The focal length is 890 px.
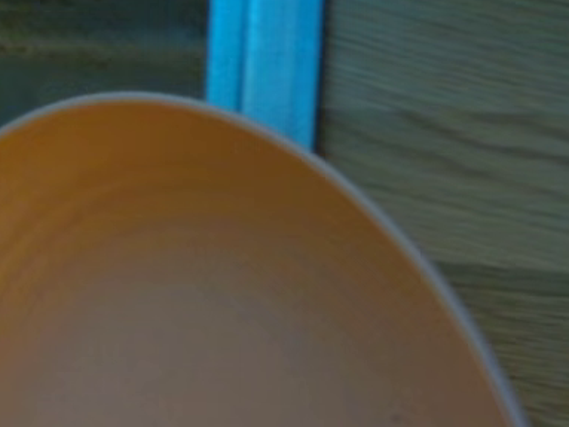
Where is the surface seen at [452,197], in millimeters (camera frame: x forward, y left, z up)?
(298, -57, 6)

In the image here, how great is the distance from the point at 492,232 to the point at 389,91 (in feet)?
0.201

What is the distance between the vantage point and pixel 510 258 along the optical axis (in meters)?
0.289

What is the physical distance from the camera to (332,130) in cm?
31.5

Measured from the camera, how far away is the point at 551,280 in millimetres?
284

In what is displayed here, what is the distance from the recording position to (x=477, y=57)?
0.301 meters

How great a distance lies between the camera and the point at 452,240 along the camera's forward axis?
0.296 meters

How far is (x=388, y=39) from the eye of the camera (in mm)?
312

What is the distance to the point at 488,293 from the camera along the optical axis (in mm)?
290

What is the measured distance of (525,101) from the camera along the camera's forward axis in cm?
29.4

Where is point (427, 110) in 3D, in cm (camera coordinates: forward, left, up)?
(30.5, -4.9, 3.5)

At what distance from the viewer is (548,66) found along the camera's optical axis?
292mm

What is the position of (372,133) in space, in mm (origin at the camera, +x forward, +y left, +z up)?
(310, -31, 28)
